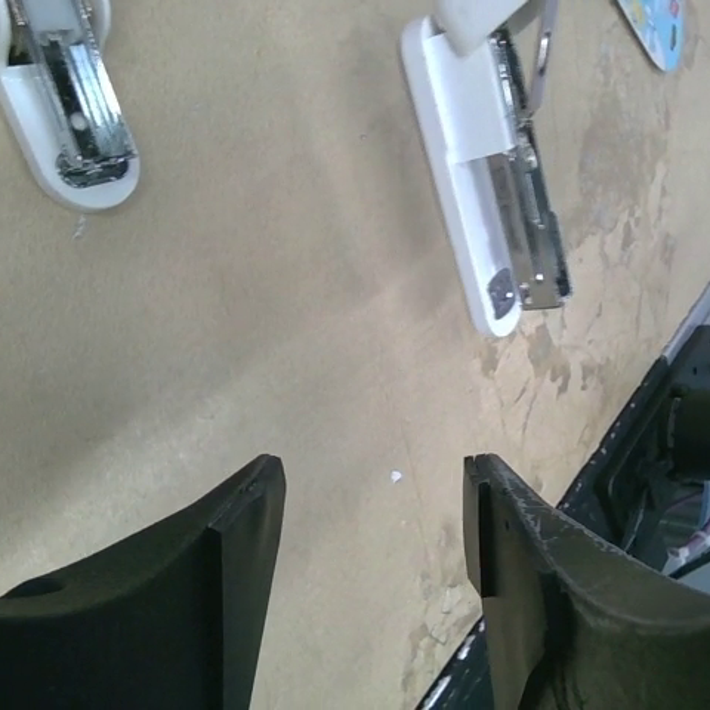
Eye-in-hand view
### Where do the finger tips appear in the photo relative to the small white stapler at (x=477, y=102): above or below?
below

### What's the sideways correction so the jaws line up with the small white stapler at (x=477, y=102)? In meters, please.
right: 0.026 m

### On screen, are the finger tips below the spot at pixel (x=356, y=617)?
no

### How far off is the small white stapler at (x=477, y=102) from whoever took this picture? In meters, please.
0.186 m

